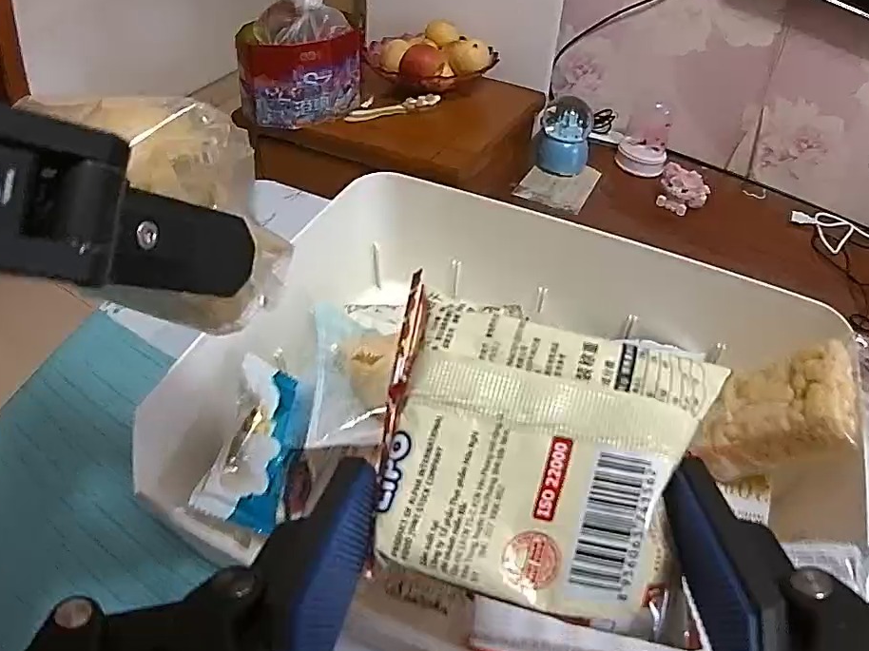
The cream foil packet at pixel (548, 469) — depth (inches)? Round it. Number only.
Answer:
4
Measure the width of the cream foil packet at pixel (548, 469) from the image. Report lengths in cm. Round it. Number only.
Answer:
6
